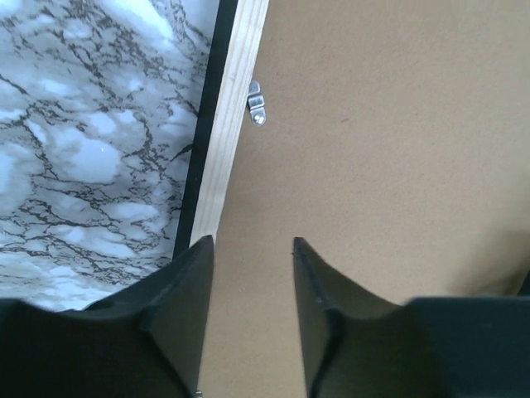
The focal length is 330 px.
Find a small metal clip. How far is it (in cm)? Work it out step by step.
Location: (254, 101)
Edge pixels: (253, 79), (258, 125)
Size in the image = sqrt((258 - 253)^2 + (125 - 79)^2) = 46 px
Physical size ≈ 2.4 cm
Depth = focal length * physical size / size in the image = 330 * 2.4 / 46 = 17.2 cm
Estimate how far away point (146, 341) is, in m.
0.07
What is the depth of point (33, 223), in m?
0.14
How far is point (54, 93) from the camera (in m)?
0.13
